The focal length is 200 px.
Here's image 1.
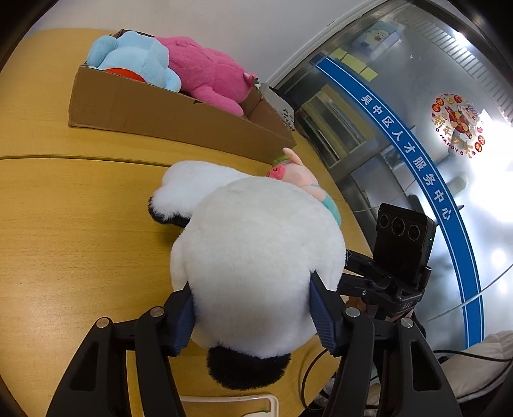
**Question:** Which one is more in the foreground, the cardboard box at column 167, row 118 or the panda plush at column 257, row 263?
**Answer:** The panda plush is closer to the camera.

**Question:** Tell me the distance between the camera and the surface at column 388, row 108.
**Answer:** Maybe 0.621m.

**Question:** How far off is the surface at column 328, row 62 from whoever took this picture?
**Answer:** Its depth is about 0.782m.

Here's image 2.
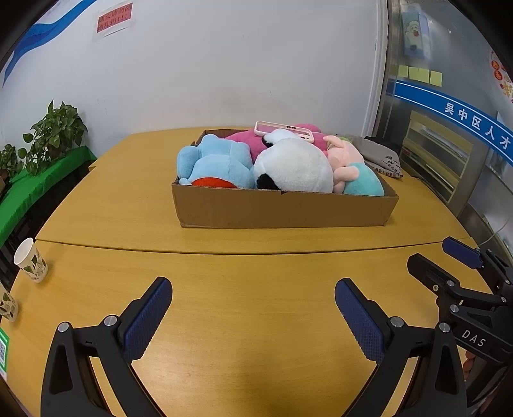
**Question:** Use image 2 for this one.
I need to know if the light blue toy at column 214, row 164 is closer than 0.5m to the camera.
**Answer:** Yes.

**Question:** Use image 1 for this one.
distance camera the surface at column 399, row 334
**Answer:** Somewhere near 0.051m.

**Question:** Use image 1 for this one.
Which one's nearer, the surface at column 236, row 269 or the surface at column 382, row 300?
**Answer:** The nearer one is the surface at column 236, row 269.

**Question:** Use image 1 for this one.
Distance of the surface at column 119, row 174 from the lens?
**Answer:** Depth: 0.190m.

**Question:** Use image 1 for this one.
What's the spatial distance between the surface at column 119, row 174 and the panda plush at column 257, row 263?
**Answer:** 0.202m or so.

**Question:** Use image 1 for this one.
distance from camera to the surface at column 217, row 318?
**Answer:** I'd say 0.092m.

